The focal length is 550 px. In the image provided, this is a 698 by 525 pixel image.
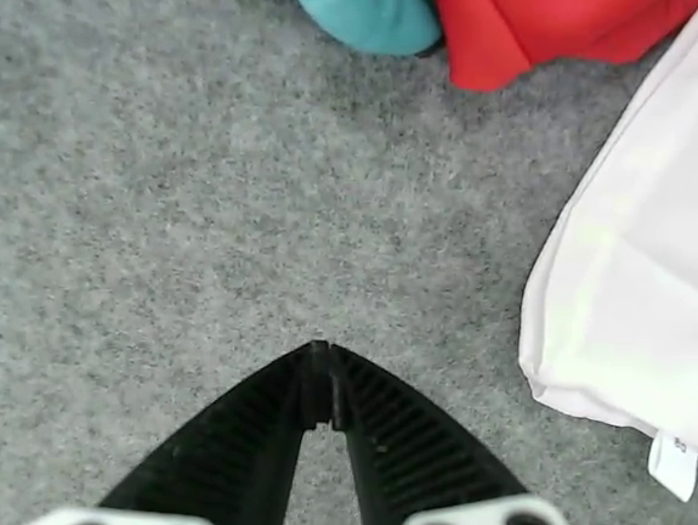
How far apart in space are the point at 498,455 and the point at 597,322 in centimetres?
6.1

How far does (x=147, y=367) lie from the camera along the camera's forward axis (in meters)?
0.18

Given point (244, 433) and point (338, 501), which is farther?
point (338, 501)

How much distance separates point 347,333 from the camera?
17.2 cm

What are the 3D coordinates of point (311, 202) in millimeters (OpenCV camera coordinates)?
(-11, -17, 159)

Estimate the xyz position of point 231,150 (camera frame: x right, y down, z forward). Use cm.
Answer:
(-3.3, -3.1, 15.4)

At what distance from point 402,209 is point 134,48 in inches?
3.31

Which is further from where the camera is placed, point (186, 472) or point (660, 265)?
point (660, 265)

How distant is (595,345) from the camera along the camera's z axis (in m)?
0.15

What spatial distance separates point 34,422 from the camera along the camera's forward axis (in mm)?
185

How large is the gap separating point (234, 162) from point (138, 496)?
0.10 meters

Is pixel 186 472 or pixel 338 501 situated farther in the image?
pixel 338 501

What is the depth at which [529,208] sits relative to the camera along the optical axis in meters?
0.16

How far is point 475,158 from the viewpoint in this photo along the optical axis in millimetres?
154

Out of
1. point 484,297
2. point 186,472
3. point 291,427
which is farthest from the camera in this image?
point 484,297

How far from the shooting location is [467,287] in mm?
166

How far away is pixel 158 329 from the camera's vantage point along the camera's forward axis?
0.17m

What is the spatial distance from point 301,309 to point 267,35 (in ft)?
0.26

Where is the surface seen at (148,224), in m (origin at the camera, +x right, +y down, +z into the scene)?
(-0.059, -0.011, 0.162)

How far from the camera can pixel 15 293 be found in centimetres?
17.0

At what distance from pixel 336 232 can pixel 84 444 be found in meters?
0.11

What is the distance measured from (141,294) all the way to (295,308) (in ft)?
0.15

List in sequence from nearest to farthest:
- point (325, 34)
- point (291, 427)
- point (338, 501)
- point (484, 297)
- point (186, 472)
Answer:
1. point (186, 472)
2. point (291, 427)
3. point (325, 34)
4. point (484, 297)
5. point (338, 501)
